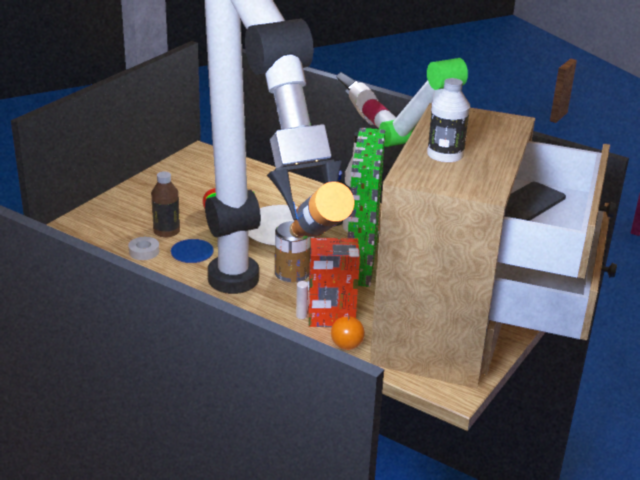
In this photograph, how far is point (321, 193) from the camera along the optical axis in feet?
4.975

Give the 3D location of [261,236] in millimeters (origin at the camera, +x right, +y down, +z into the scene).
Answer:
(-129, -8, 2226)

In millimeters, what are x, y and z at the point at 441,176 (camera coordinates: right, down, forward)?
(204, -107, 1701)

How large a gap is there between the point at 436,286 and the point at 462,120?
286 millimetres

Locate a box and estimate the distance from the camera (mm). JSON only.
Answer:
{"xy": [366, 198], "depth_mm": 1975}

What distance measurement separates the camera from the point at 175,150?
2.565 meters

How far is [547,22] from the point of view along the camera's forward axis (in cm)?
576.3

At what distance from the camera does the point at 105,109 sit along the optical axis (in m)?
2.295

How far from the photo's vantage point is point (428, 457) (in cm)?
280.3

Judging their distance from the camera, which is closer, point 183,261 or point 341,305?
point 341,305

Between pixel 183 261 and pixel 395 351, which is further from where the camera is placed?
pixel 183 261

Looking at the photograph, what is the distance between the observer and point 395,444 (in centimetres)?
284.3

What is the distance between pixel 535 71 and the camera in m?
5.259

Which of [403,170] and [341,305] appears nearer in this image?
[403,170]

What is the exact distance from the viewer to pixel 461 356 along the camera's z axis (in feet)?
5.883

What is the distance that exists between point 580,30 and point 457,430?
3.455 m

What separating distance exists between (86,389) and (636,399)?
192.7 centimetres

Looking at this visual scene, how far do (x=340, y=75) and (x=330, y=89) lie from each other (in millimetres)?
95

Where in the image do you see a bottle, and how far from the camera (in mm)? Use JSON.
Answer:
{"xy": [449, 123], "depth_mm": 1710}
